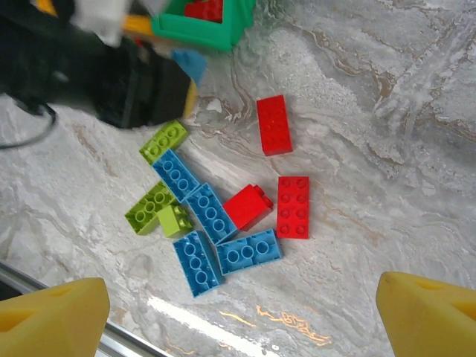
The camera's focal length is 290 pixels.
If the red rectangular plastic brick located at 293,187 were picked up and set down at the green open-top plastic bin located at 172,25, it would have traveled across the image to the left.
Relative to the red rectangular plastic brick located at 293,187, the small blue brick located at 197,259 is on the left in the image.
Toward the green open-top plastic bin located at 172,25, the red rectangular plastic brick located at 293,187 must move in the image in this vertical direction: up.
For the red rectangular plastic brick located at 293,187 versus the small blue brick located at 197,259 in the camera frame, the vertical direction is up.
